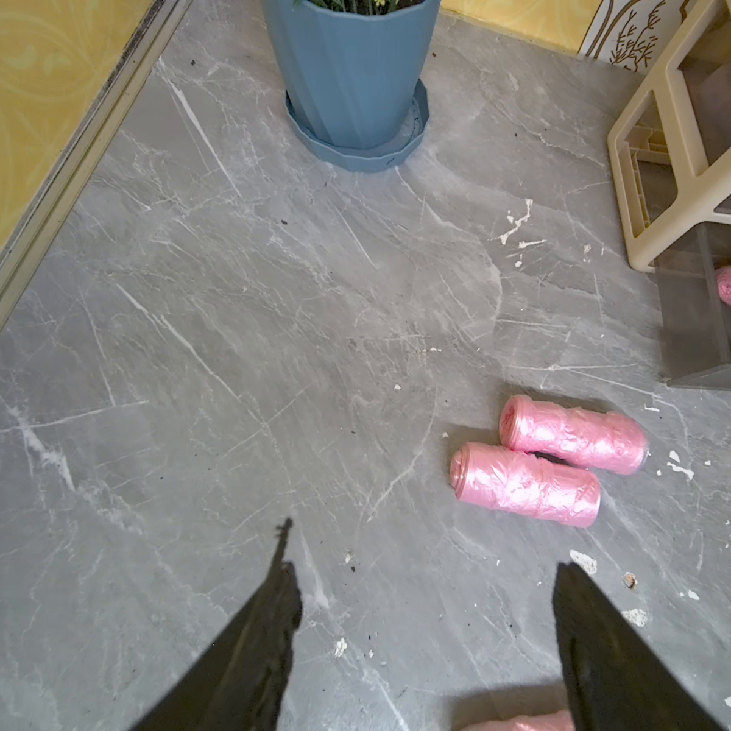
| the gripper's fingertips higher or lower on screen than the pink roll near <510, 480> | lower |
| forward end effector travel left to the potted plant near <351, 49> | 269 mm |
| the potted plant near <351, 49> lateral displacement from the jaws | 47 mm left |
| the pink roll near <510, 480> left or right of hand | right |
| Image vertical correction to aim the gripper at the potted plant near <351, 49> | up |
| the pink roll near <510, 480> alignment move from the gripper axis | 59 mm right, then 106 mm down |
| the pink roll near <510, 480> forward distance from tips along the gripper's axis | 146 mm |
